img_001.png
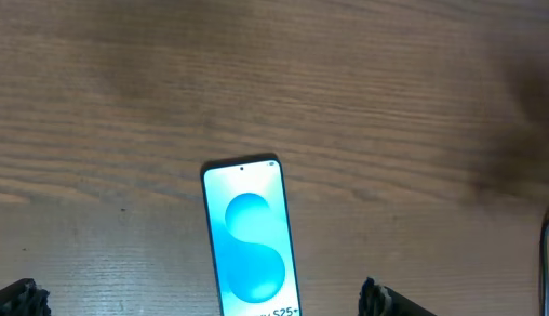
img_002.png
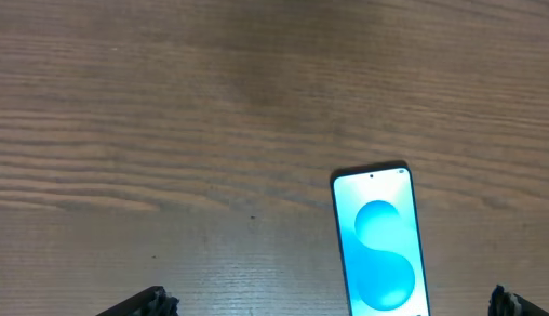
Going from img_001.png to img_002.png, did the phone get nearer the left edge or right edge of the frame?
right edge
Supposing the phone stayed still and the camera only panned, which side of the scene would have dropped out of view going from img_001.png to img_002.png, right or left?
right
